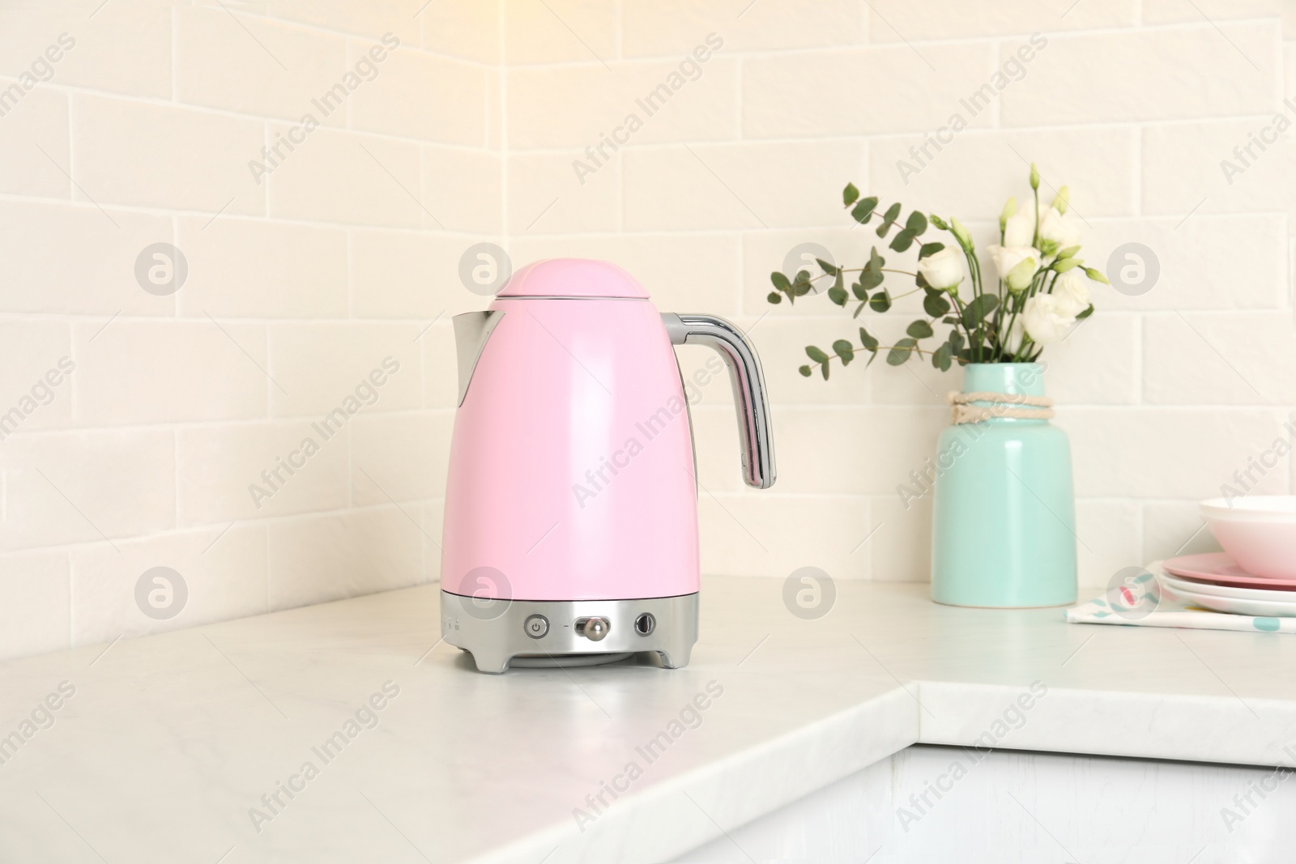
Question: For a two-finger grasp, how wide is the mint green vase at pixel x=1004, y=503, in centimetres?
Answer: 11 centimetres.

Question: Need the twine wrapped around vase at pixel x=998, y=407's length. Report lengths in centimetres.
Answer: 8 centimetres.

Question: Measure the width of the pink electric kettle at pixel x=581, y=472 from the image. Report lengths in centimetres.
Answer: 20 centimetres.

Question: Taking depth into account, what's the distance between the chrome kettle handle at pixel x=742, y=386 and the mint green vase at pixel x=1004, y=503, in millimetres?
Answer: 278 millimetres.

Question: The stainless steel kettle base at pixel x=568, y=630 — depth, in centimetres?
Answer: 123 centimetres.

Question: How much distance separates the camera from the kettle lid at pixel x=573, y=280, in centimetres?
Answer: 126 centimetres.

